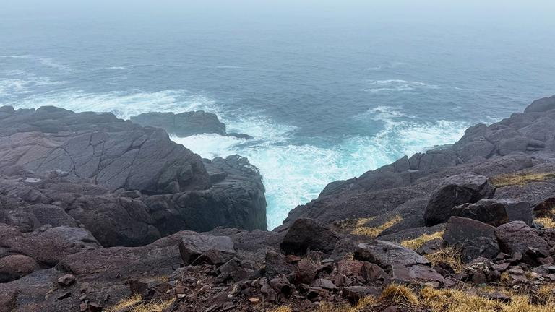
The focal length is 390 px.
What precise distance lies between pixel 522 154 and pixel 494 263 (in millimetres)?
29512

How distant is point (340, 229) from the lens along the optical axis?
26.3m

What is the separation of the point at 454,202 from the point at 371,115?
188 feet

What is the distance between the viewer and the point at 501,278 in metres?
10.3

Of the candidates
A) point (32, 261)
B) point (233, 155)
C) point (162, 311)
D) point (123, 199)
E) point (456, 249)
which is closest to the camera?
point (162, 311)

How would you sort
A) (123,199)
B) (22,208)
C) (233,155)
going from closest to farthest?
1. (22,208)
2. (123,199)
3. (233,155)

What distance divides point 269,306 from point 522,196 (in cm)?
1941

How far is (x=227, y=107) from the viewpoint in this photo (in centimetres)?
7912

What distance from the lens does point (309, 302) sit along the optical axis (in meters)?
9.55

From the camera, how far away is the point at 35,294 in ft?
54.5

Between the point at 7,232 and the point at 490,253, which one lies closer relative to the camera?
the point at 490,253

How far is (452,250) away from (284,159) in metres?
45.7

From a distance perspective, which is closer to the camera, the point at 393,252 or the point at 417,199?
the point at 393,252

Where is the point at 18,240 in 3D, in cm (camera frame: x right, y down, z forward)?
(-1493, 489, 2264)

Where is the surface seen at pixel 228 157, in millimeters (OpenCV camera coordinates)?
(-6911, 154, 55656)

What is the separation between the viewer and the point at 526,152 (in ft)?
136

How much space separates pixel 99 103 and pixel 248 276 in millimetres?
74157

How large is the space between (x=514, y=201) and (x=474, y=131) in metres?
42.0

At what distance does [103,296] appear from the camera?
47.7ft

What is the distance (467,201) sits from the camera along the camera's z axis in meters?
20.0

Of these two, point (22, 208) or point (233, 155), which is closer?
point (22, 208)

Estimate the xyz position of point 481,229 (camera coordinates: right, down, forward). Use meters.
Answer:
(6.85, 2.46, 13.19)

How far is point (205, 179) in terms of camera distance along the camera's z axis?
142 ft
